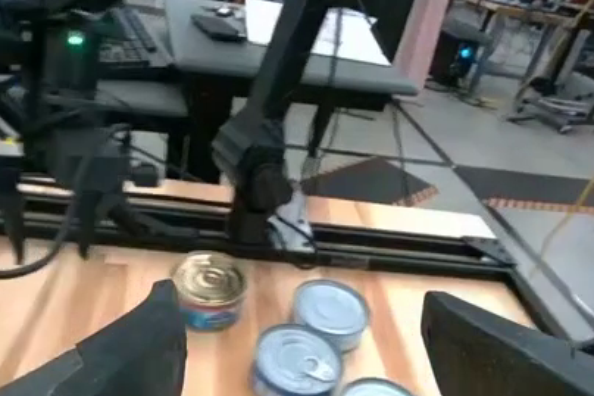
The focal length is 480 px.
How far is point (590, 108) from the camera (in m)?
4.485
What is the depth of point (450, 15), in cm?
487.2
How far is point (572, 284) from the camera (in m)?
2.294
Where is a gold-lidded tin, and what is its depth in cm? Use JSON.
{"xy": [210, 290], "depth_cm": 49.8}
